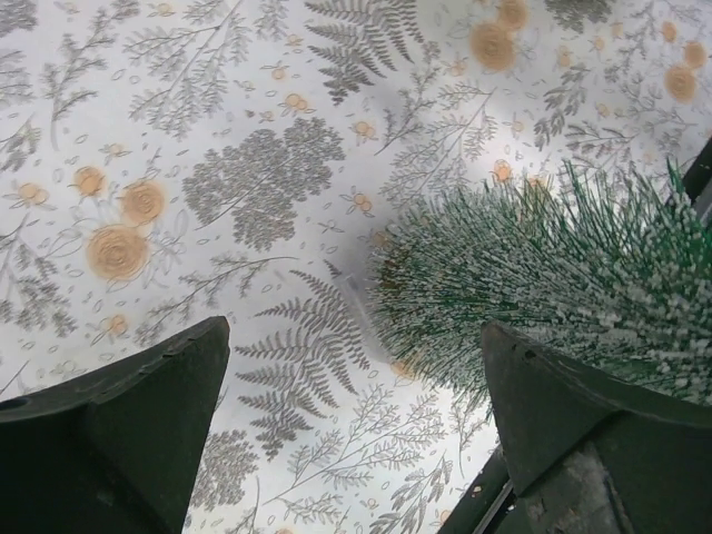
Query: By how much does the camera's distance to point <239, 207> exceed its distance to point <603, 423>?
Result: about 26.0 cm
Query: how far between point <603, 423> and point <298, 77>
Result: about 34.6 cm
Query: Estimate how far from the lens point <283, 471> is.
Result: about 32.9 cm
